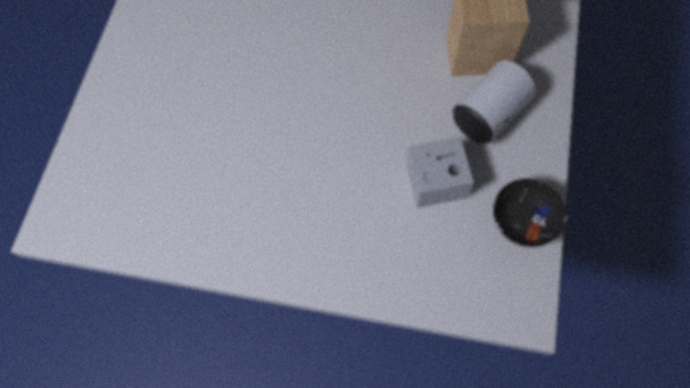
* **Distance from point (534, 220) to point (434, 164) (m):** 0.17m
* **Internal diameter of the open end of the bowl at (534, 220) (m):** 0.10m
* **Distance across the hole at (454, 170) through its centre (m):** 0.02m
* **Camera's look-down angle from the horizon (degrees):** 68 deg
